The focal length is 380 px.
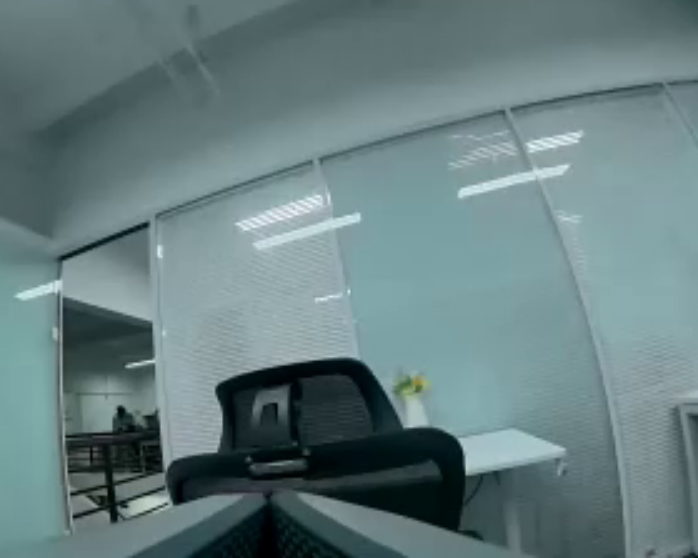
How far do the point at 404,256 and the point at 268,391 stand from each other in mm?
1369

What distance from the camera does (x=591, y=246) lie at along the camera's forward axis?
1.71 metres

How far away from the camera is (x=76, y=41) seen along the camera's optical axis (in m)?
1.79

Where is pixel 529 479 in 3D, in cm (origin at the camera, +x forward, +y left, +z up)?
(148.7, -81.4, -84.4)

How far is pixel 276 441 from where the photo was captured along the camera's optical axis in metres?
0.50

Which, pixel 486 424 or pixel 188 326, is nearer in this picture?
pixel 486 424

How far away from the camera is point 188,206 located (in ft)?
7.04

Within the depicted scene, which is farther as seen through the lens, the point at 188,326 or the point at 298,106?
the point at 298,106

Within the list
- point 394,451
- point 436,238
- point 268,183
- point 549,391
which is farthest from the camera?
point 268,183

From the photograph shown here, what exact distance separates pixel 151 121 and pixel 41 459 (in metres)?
2.41

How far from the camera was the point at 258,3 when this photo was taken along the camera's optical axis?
2.01 metres

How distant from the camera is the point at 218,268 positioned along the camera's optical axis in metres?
1.99

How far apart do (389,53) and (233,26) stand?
1074 mm

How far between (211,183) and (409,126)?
1.17m

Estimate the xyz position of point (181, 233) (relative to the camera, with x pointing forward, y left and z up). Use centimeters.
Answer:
(210.4, 98.8, 28.5)

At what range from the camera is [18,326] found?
177.6cm

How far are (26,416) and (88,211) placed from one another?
146.4 cm

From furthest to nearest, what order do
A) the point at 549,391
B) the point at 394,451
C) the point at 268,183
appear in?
the point at 268,183 → the point at 549,391 → the point at 394,451

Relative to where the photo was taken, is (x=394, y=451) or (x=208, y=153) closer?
(x=394, y=451)

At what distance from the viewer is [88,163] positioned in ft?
7.84

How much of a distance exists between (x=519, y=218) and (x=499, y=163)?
308 millimetres

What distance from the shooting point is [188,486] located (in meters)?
0.56

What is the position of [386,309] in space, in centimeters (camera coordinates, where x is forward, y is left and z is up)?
(178.8, -17.8, -13.9)
